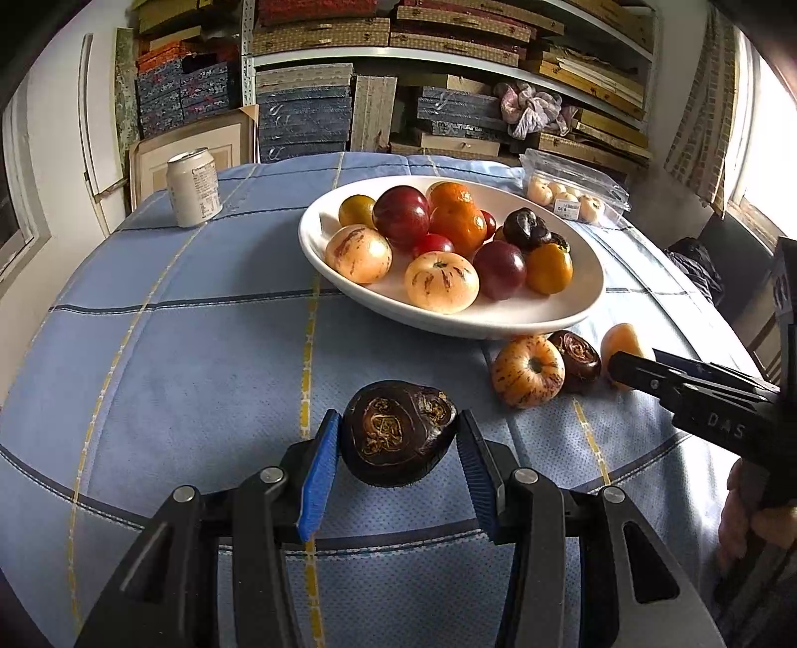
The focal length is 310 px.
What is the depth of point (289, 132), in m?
0.989
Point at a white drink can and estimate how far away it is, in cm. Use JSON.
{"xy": [193, 187], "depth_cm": 25.5}
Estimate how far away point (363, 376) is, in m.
0.168
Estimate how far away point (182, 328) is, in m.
0.181
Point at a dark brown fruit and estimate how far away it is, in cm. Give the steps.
Position in the image: (396, 431)
Edge pixels: (341, 423), (448, 447)
Size in the image = √((448 − 341)² + (447 − 423)²) = 110 px
True size ≈ 4.2 cm
Depth = focal length × true size ÷ size in the image = 310 × 4.2 ÷ 110 = 11.8 cm
